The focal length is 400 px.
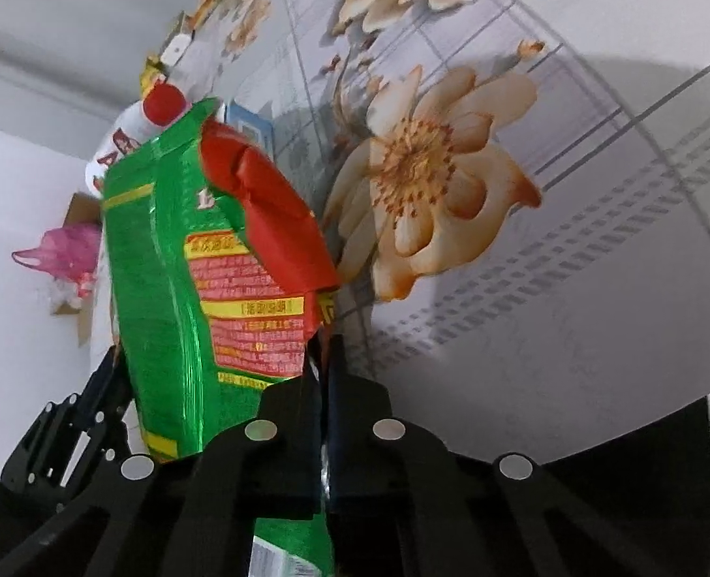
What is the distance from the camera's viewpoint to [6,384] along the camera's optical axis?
1.04 meters

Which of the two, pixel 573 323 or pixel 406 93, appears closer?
pixel 573 323

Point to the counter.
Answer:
(611, 188)

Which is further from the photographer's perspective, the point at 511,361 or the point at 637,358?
the point at 511,361

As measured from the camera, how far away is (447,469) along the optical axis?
0.07 metres

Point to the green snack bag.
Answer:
[186,280]

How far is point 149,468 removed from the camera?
0.07 meters

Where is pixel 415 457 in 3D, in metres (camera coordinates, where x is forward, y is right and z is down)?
(0.073, 0.012, 0.033)

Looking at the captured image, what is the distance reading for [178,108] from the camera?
315 mm

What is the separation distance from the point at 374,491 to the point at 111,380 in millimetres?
201

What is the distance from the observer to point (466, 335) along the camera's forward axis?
10.8 cm

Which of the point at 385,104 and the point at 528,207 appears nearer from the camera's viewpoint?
the point at 528,207

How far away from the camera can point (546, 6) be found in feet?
0.32

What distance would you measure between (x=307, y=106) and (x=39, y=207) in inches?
59.47

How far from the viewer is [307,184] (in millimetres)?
168

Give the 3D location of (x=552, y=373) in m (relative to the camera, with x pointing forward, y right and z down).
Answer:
(0.090, 0.049, 0.022)

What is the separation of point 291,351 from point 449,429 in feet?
0.17

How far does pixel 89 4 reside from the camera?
729 millimetres

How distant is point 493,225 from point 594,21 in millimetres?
74
